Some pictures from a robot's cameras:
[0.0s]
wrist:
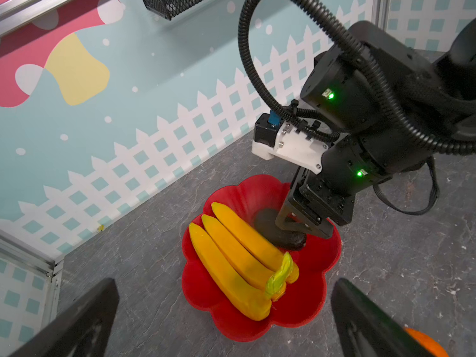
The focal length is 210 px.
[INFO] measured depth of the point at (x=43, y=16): 34.0 cm
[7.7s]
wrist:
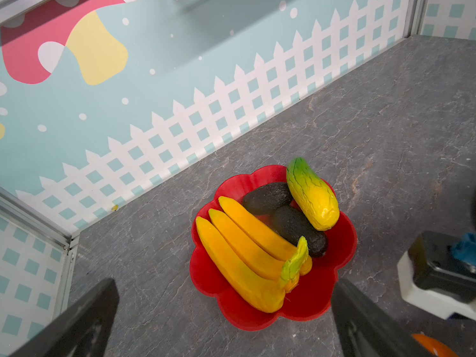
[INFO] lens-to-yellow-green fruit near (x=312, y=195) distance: 31.5 cm
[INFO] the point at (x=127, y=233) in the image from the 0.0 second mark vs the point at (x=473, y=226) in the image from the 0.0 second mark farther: The point at (x=127, y=233) in the image from the 0.0 second mark
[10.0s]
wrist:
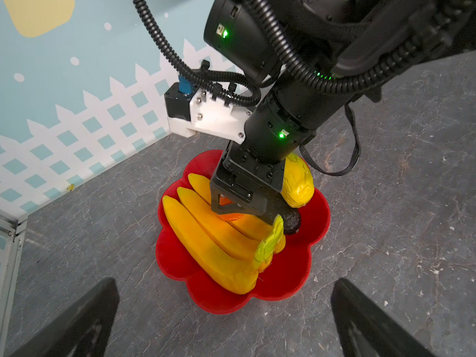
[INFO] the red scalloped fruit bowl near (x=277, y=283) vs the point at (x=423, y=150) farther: The point at (x=423, y=150)
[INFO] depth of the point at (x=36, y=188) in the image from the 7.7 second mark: 48.5 cm
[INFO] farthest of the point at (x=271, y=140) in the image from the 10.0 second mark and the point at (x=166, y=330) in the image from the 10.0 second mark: The point at (x=166, y=330) in the image from the 10.0 second mark
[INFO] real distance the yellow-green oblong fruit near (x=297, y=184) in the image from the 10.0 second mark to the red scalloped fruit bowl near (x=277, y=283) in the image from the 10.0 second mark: 11.6 cm
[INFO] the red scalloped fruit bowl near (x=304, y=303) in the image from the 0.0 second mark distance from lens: 28.4 cm
